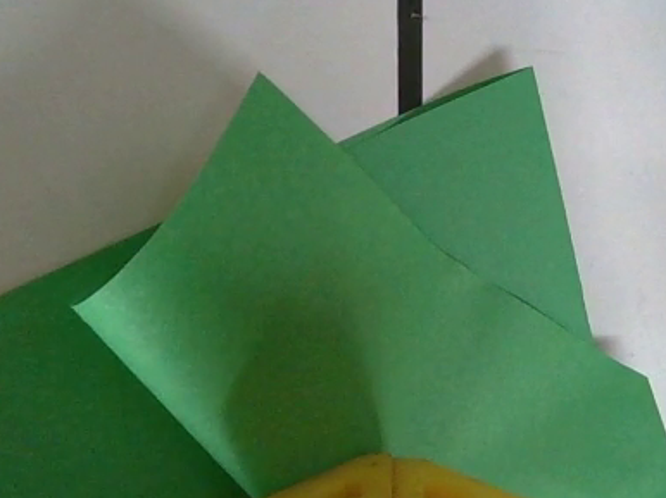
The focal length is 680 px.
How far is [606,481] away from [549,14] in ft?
0.254

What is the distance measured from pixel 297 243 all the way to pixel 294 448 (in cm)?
2.5

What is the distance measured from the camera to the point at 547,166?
0.101 meters

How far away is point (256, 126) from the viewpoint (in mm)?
77

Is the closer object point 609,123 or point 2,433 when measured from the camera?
point 2,433

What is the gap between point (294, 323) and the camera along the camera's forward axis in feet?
0.261

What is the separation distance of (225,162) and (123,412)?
0.095 feet

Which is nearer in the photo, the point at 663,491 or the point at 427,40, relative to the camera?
the point at 427,40

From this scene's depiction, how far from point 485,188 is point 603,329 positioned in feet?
0.128

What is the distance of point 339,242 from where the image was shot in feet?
0.267

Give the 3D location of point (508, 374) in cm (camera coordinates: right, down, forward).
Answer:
(2.6, 1.8, 9.9)

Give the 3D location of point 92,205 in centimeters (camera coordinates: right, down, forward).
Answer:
(-2.5, -0.4, 7.1)

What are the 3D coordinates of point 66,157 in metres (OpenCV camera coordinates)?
(-0.026, -0.009, 0.069)

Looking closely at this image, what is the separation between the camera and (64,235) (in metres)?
0.070

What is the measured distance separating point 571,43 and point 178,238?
0.068 m

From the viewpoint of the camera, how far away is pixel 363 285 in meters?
0.084

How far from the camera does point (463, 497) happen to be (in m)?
0.077

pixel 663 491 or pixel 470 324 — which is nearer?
pixel 470 324

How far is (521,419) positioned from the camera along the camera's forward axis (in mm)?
101

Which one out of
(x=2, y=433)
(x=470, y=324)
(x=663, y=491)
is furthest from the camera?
(x=663, y=491)

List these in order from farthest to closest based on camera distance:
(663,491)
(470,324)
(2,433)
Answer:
(663,491) > (470,324) > (2,433)

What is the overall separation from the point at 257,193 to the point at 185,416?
0.083ft

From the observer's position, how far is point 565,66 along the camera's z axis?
0.102 m
